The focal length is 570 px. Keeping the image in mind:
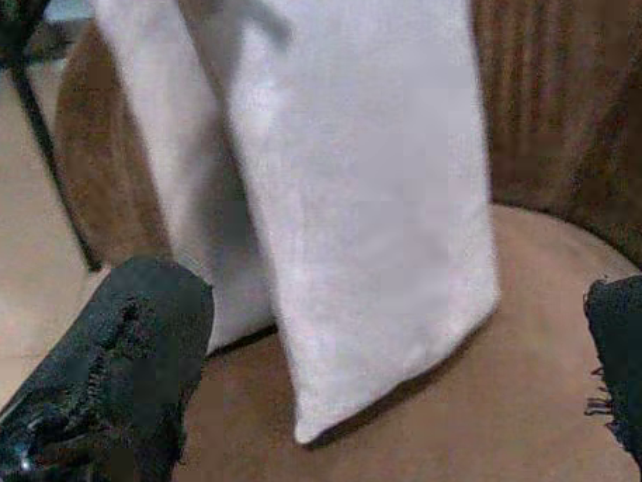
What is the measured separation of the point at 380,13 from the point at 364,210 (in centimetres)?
15.0

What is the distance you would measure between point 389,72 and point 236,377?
306 millimetres

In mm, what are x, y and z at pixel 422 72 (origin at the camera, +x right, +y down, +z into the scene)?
(81, -135, 454)

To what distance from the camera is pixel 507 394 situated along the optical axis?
1.683 ft

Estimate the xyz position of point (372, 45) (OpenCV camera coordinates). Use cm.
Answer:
(3.9, -14.6, 42.7)

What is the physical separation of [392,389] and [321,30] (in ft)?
1.027

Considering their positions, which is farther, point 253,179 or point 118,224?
point 118,224

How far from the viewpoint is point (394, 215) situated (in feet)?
1.552

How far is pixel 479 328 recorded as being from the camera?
0.575 m

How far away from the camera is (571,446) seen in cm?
47.5

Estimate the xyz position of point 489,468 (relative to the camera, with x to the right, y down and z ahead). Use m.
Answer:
(0.139, 0.188, 0.463)

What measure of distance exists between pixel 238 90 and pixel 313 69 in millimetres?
57

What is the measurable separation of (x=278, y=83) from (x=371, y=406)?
0.287 m

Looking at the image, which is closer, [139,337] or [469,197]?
[139,337]

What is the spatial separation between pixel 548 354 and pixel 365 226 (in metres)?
0.239

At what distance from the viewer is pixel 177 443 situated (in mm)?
82

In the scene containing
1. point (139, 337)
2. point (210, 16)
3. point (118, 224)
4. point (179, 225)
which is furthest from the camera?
point (118, 224)

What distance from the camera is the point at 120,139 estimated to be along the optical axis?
24.14 inches

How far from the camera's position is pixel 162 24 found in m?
0.461

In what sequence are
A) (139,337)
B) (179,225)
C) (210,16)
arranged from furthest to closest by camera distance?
(179,225) > (210,16) > (139,337)

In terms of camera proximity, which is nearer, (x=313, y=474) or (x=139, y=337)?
(x=139, y=337)

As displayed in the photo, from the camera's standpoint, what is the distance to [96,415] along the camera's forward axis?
6.7 centimetres

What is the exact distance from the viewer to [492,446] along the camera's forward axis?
47.6cm
